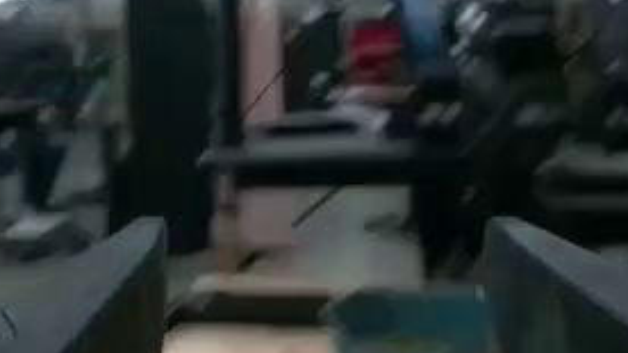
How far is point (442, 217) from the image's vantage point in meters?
1.103

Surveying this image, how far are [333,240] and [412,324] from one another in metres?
3.755

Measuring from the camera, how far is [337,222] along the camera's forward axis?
4.971 meters

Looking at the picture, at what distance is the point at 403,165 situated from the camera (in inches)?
44.14

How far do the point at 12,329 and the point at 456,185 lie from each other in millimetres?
1051

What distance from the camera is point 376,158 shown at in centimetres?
113.7

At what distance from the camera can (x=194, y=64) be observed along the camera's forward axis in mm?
3645

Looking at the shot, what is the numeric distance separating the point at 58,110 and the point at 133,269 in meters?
5.054

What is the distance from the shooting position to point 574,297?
0.277 feet

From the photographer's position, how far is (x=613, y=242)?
0.995 meters

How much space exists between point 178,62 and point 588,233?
9.521 feet

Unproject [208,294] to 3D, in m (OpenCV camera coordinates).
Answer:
(-0.130, 0.141, 0.899)

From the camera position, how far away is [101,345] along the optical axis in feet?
0.247

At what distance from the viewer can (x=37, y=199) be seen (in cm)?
488.8

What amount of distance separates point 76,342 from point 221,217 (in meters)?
1.274

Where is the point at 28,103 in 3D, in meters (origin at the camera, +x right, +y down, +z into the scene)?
(-1.895, -0.483, 4.735)

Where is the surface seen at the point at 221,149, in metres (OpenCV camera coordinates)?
(-0.158, -0.048, 1.246)
